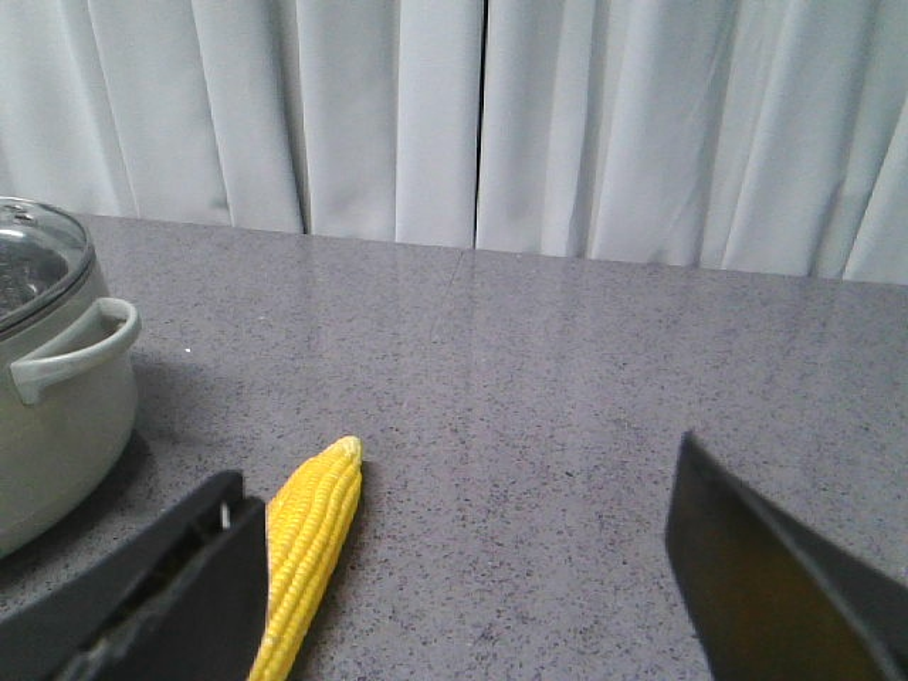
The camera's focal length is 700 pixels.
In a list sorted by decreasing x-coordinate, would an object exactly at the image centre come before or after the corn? before
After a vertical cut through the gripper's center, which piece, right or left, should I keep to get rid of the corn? right
